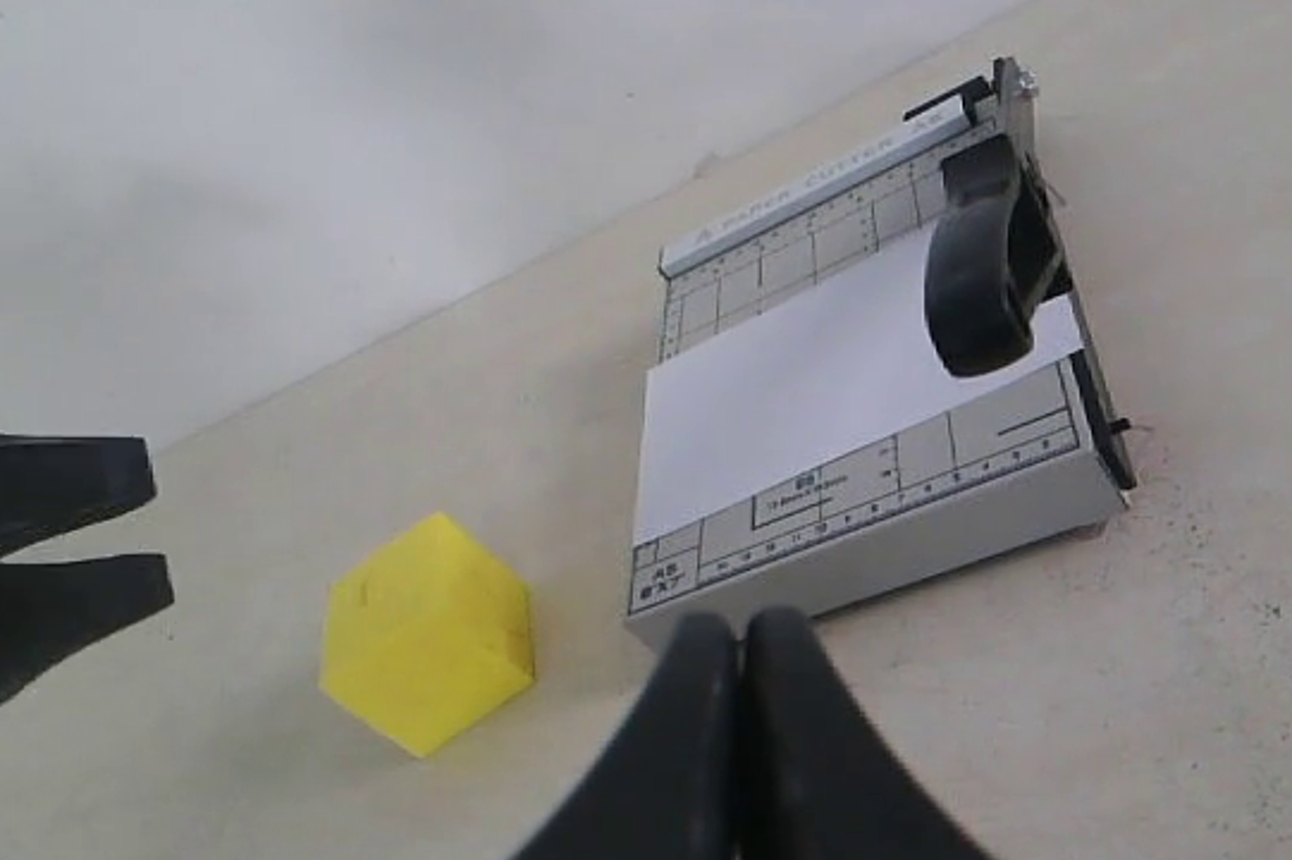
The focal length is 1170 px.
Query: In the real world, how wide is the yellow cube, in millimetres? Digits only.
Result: 89
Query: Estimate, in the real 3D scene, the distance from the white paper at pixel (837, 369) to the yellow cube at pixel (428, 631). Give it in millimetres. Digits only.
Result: 190
